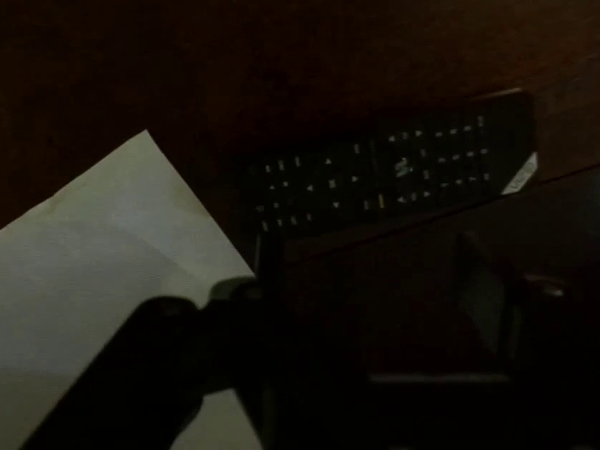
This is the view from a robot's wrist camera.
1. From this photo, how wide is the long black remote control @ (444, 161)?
about 50 millimetres
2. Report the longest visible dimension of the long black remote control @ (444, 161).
about 154 millimetres
